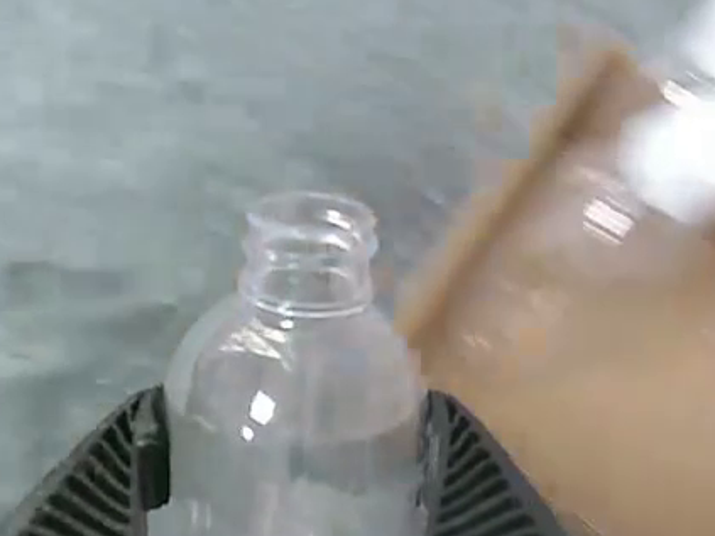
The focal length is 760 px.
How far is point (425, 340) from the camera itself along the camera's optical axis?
0.306 metres

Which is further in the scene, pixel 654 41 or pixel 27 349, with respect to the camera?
pixel 654 41

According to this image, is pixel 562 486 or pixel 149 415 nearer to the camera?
pixel 149 415

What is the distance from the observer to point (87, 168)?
0.292 meters

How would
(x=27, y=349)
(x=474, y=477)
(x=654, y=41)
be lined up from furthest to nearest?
(x=654, y=41) > (x=27, y=349) > (x=474, y=477)

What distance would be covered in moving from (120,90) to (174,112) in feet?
0.078

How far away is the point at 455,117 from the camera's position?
34.1cm

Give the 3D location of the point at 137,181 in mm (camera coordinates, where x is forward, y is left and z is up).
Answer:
(294, 85, 33)

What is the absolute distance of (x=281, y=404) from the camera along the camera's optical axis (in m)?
0.123

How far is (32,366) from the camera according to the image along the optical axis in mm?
258

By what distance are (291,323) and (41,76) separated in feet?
0.769

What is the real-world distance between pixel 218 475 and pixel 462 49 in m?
0.281

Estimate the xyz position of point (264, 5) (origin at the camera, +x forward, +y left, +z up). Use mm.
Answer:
(348, 42, 118)

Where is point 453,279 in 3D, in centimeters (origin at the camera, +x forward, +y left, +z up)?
(31.3, -3.9, -0.5)

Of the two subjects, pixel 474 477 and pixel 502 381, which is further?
pixel 502 381

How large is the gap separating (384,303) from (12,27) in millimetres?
191

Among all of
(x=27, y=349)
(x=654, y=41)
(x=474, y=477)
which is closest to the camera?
(x=474, y=477)

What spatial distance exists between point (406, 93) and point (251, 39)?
7.2 centimetres

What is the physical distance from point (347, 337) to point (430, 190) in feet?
0.670

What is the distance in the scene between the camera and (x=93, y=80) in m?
0.311

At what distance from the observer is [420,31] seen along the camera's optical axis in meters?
0.361

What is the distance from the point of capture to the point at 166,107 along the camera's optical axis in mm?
312

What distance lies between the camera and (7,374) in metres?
0.255
